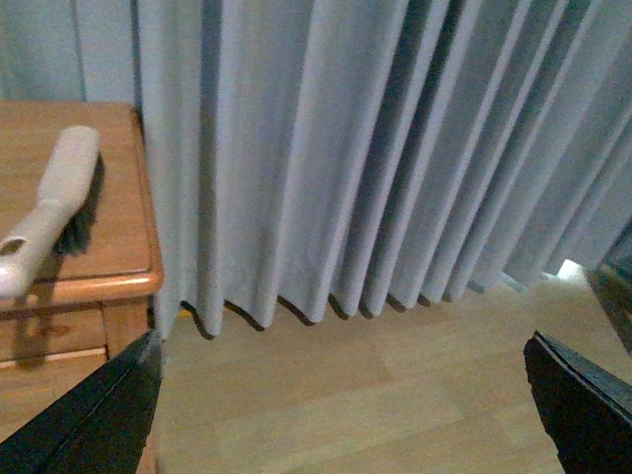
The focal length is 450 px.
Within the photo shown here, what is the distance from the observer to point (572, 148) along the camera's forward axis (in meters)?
1.074

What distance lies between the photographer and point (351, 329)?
1.110 metres

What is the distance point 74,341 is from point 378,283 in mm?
773

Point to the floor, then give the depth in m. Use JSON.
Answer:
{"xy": [373, 423], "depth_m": 0.904}

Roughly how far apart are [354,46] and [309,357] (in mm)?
655

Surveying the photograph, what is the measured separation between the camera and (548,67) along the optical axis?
0.875m

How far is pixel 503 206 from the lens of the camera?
3.675 ft

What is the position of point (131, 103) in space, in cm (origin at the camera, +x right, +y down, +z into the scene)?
(-28.2, -20.4, 67.5)

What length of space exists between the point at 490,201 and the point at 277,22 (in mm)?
649

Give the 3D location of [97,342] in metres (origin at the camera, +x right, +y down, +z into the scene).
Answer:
(-0.209, 0.101, 0.416)

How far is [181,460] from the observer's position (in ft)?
2.500

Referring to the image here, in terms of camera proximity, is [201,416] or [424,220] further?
[424,220]

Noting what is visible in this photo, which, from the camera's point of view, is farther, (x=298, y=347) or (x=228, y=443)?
(x=298, y=347)

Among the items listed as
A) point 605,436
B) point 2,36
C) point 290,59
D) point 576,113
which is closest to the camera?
point 605,436

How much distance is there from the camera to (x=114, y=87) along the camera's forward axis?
0.655 meters

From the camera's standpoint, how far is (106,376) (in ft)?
0.263

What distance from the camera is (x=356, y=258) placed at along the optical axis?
1.018 m

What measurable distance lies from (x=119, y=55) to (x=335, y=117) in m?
0.366
